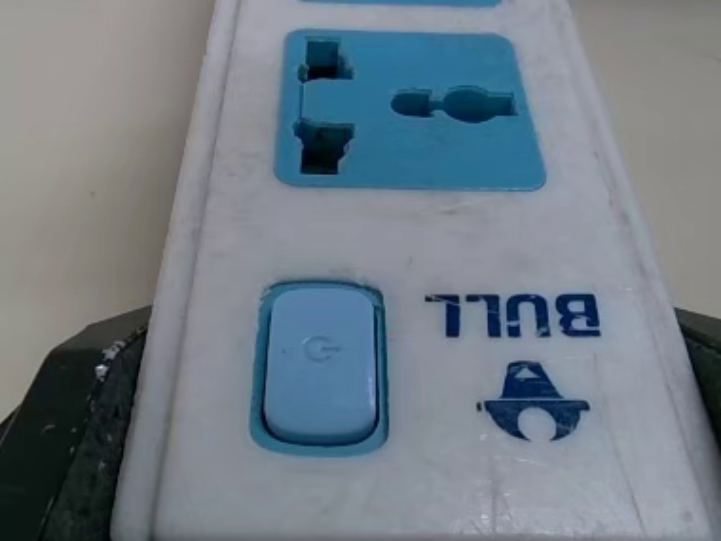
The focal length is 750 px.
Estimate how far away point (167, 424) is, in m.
0.069
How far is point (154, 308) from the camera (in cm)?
7.8
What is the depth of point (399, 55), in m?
0.103
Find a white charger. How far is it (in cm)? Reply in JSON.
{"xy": [418, 429], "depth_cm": 6.9}
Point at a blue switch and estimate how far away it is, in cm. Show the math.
Pixel: (321, 361)
Edge pixels: (266, 365), (378, 365)
Size in the image = 378 - 266 = 112 px
Actual size ~ 1.1 cm
Distance from the camera = focal length * actual size / size in the image = 750 * 1.1 / 112 = 7.4 cm
